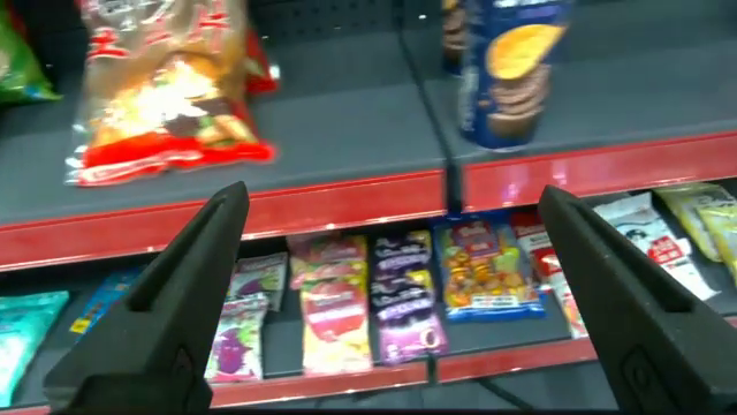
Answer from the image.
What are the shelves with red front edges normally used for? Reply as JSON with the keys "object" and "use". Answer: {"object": "shelves", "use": "holding and displaying products"}
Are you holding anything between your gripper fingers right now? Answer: No, nothing is gripped.
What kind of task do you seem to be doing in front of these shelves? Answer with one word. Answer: Picking
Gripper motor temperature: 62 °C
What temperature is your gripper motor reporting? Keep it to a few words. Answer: 62 °C
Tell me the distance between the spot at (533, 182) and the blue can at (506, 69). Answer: 9.7 centimetres
